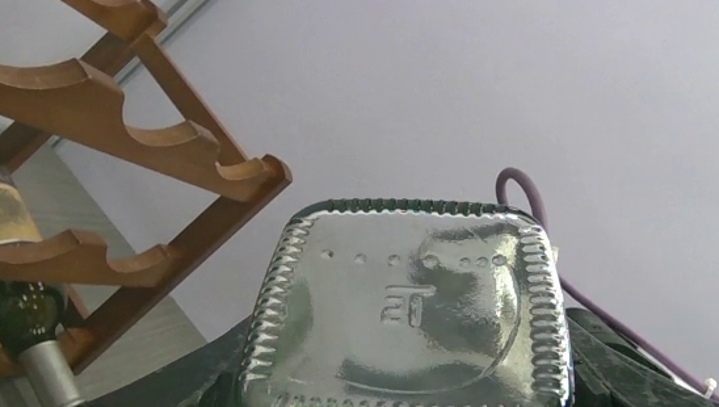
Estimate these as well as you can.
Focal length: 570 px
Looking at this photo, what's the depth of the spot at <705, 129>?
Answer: 701 mm, roughly.
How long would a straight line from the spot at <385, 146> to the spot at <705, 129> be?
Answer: Straight line: 421 mm.
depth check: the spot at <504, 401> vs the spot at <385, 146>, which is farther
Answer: the spot at <385, 146>
